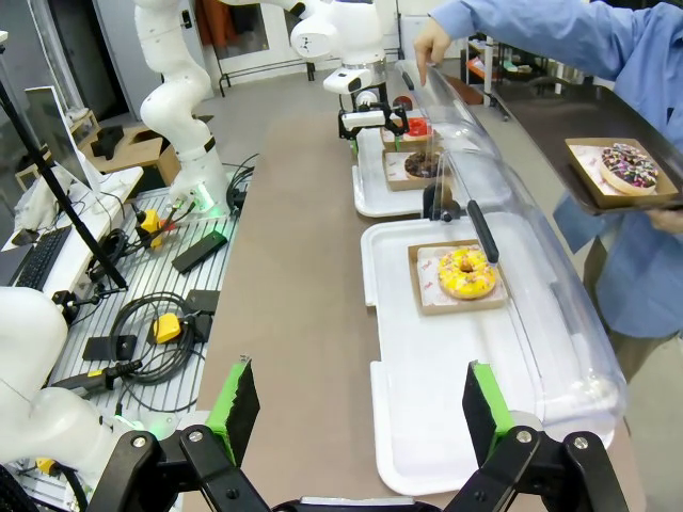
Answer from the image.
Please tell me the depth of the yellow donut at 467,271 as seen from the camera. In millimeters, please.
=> 584 millimeters, roughly.
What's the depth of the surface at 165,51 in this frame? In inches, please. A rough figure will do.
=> Close to 29 inches.
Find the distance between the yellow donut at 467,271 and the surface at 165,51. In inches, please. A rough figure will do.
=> ~32 inches
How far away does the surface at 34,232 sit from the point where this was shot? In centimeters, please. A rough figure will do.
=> Approximately 107 centimeters.
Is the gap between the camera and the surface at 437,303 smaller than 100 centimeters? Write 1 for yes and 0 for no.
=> 1
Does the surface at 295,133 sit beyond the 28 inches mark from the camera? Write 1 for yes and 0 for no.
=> 1
